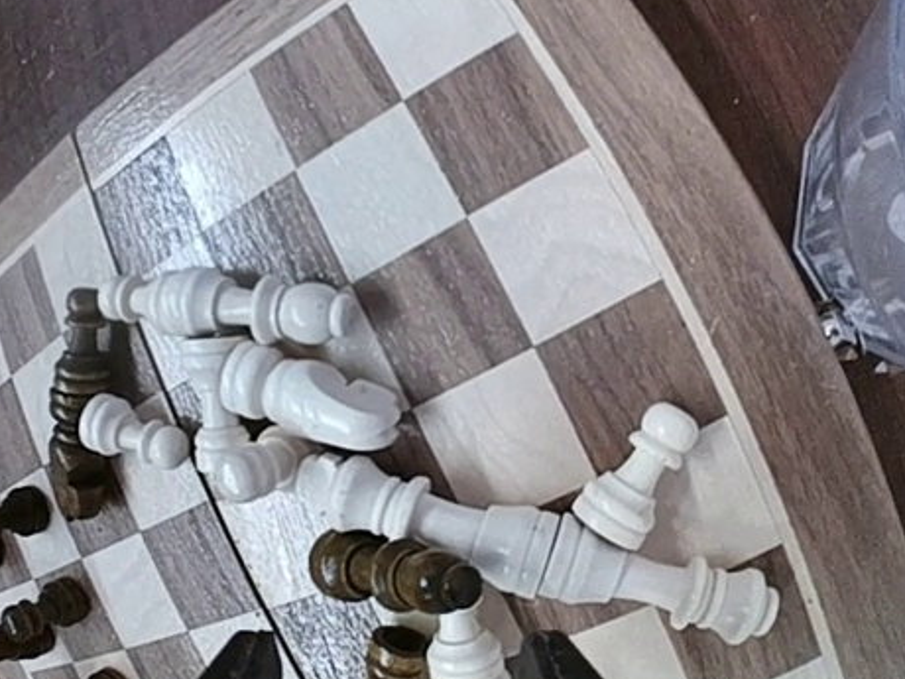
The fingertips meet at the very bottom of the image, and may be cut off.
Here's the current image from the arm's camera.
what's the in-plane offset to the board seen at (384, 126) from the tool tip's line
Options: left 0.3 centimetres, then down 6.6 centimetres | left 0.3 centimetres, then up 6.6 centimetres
left 0.3 centimetres, then up 6.6 centimetres
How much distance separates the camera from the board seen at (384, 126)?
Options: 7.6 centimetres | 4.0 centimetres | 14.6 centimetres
14.6 centimetres
